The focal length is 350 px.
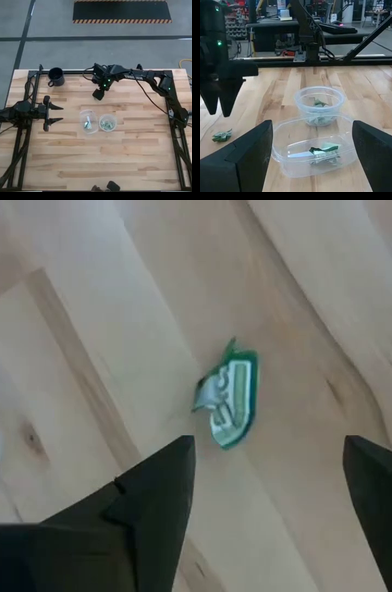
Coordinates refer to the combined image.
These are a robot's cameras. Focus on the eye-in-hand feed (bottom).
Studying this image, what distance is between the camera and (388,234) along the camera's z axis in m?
0.12

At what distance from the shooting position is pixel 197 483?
158 millimetres

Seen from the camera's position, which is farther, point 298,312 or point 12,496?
point 12,496

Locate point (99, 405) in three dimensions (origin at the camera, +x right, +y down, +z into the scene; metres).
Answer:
(-0.043, 0.004, 0.169)

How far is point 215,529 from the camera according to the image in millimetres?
157

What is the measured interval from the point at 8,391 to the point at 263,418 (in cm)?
12.5

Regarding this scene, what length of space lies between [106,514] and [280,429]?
95 millimetres

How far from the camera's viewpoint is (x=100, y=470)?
17.2cm

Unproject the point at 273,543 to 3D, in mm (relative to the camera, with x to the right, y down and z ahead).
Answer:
(34, 63, 149)

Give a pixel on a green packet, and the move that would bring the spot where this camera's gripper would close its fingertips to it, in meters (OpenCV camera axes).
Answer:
[229,405], offset (-0.012, -0.014, 0.034)

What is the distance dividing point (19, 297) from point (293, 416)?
13.8cm

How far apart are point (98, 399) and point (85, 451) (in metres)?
0.03

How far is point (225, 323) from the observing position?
0.484ft

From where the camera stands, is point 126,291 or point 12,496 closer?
point 126,291

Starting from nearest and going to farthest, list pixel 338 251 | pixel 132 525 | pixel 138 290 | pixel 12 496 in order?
pixel 132 525 < pixel 338 251 < pixel 138 290 < pixel 12 496

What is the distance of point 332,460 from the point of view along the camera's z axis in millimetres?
138

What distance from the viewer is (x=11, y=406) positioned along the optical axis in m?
0.18

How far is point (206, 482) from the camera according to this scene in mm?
156
